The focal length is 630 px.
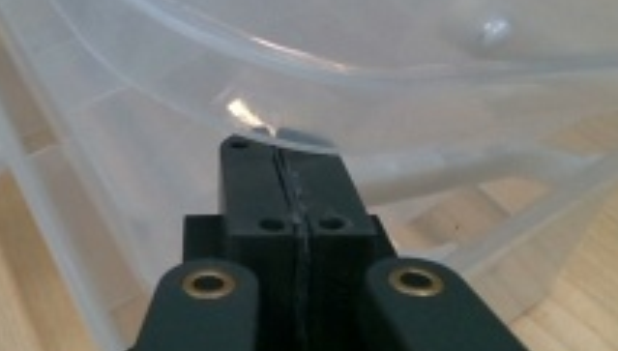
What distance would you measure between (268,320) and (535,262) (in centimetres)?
18.2

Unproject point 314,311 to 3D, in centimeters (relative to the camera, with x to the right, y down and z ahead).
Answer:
(0.0, 1.7, 8.0)

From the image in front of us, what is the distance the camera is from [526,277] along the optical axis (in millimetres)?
246

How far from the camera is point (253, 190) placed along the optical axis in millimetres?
89

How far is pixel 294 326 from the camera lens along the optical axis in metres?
0.082

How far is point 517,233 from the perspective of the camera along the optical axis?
172 millimetres

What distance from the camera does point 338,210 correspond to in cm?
8.5

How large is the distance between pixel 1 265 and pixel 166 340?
0.251 m

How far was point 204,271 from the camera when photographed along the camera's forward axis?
7.2cm

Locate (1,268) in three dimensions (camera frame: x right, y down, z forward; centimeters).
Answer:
(-14.0, 4.3, 27.4)

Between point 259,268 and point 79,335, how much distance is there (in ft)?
0.672

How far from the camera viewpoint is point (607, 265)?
28.4 cm

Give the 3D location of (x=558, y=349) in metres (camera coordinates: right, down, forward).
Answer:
(0.093, 0.066, 0.260)

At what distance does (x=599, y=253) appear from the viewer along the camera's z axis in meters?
0.288

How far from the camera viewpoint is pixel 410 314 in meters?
0.066

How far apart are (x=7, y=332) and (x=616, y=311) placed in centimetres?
24.7
